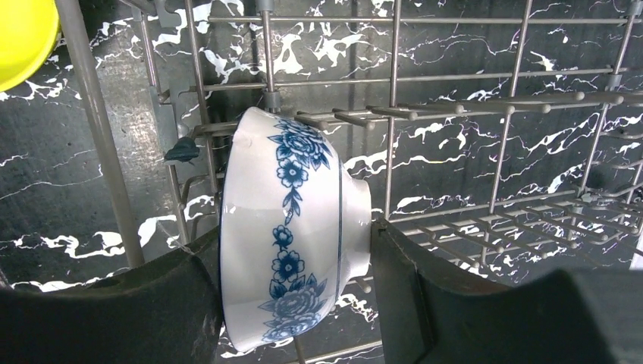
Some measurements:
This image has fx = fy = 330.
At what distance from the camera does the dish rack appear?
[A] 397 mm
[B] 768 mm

A

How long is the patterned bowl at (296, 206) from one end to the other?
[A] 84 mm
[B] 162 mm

A

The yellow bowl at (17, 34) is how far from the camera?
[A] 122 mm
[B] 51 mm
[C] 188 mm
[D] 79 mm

C

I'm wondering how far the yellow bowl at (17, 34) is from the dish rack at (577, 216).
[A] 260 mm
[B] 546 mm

B

